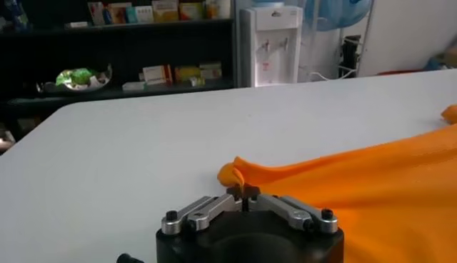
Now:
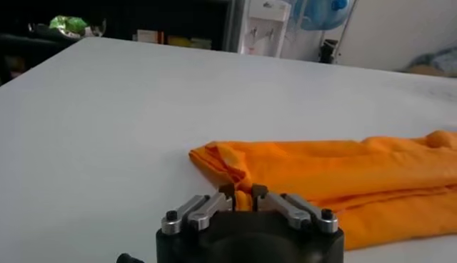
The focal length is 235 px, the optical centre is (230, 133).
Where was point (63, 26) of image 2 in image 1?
[69, 80]
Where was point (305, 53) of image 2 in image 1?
[325, 56]
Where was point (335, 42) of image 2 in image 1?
[358, 37]
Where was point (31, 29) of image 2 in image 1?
[39, 90]
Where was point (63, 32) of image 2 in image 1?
[70, 86]
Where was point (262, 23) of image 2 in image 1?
[273, 34]
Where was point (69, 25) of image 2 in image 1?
[75, 78]
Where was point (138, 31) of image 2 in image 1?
[144, 69]
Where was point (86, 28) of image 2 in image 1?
[91, 78]
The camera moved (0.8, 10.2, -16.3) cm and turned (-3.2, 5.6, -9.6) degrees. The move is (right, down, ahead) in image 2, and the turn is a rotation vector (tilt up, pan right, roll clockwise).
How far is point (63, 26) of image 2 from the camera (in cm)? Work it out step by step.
Same point in image 1: (69, 80)
Lens distortion: small
Without the rotation = (69, 80) rotated by (3.2, -5.6, 9.6) degrees = (43, 31)
Parallax in x = 43 − 63 = -20 px
Pixels from centre = 43 − 230 = -187 px
Depth = (focal length × move right − pixels from centre × move ahead) / parallax = (235 × 0.8 − (-187) × (-16.3)) / (-20) = (188 − 3048.1) / (-20) = -2860.1 / (-20) = 143.0 cm
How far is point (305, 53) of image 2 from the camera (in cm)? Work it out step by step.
Same point in image 1: (325, 56)
Lens distortion: small
Without the rotation = (325, 56) rotated by (3.2, -5.6, 9.6) degrees = (313, 59)
Parallax in x = 313 − 305 = 8 px, too small to triangulate
Depth ≈ 199.2 cm
